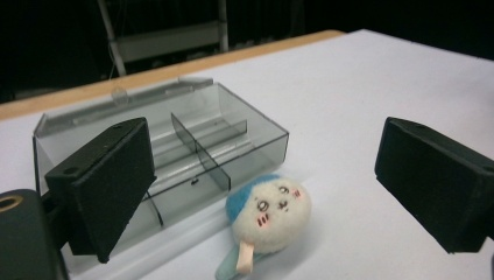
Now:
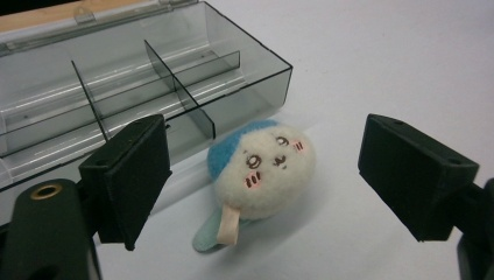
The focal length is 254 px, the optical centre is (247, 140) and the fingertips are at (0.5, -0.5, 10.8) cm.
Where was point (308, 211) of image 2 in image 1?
[308, 248]
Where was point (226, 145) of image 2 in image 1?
[241, 194]
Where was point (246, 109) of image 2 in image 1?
[254, 166]
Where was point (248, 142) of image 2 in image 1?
[258, 191]
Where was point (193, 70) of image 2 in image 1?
[211, 136]
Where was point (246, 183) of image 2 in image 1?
[258, 223]
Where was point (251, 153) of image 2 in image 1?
[261, 200]
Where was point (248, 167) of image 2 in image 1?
[259, 210]
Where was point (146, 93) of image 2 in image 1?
[171, 155]
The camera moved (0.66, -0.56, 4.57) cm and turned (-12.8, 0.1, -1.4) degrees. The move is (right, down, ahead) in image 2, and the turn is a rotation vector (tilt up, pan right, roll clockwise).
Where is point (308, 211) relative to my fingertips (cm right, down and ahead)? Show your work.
Match in image 1: (308, 248)
Lens distortion: small
Without the rotation = (308, 248) rotated by (12.8, -0.1, 1.4) degrees = (302, 187)
Shift in y = 187 - 211 = -24 px
Pixels from centre = 187 - 140 = 47 px
Depth = (focal length * move down - pixels from centre * move ahead) / shift = (254 * (-0.56) - 47 * 4.57) / (-24) = (-142.24 - 214.79) / (-24) = -357.03 / (-24) = 14.9 cm
Right of the camera = (x - centre x) * depth / focal length = (308 - 247) * 14.9 / 254 = 3.6 cm
Down from the camera = (y - centre y) * depth / focal length = (211 - 140) * 14.9 / 254 = 4.2 cm
Offset = (right, down, depth) - fingertips = (3.6, 4.2, 14.9) - (0.5, -0.5, 10.8) = (3.1, 4.7, 4.1) cm
Between the fingers? no
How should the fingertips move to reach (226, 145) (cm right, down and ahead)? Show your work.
Match in image 1: (241, 194)
Lens distortion: small
Without the rotation = (241, 194) rotated by (12.8, -0.1, 1.4) degrees = (240, 136)
Shift in x = 240 - 226 = 14 px
Pixels from centre = 240 - 247 = -7 px
Depth = (focal length * move right - pixels from centre * move ahead) / shift = (254 * 0.66 - (-7) * 4.57) / 14 = (167.64 - (-31.99)) / 14 = 199.63 / 14 = 14.3 cm
Right of the camera = (x - centre x) * depth / focal length = (226 - 247) * 14.3 / 254 = -1.2 cm
Down from the camera = (y - centre y) * depth / focal length = (145 - 140) * 14.3 / 254 = 0.3 cm
Offset = (right, down, depth) - fingertips = (-1.2, 0.3, 14.3) - (0.5, -0.5, 10.8) = (-1.7, 0.8, 3.5) cm
Between the fingers? no
